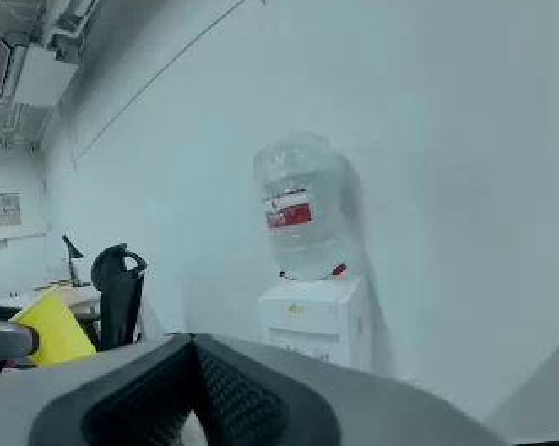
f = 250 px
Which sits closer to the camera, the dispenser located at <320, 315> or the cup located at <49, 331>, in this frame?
The cup, I think.
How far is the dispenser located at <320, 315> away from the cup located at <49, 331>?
approx 26.9 inches
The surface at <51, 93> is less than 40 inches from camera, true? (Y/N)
N.
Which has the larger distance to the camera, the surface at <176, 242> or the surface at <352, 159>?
Looks like the surface at <176, 242>.
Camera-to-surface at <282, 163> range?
30.5 inches.
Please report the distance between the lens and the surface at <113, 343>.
29.0 inches.
